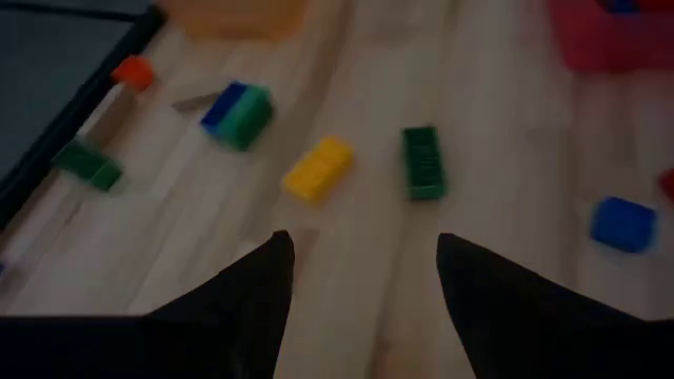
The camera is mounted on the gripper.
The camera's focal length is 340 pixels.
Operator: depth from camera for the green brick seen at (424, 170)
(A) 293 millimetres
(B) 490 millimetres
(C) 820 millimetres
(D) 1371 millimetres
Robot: A
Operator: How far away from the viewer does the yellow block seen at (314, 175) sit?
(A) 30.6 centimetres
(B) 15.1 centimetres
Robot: A
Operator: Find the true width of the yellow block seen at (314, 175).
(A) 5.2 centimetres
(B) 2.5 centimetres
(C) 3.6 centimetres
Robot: C
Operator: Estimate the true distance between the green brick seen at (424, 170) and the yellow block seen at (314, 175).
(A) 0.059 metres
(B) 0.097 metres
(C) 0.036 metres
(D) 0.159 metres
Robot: B
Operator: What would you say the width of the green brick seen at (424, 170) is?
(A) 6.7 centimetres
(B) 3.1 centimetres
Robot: B
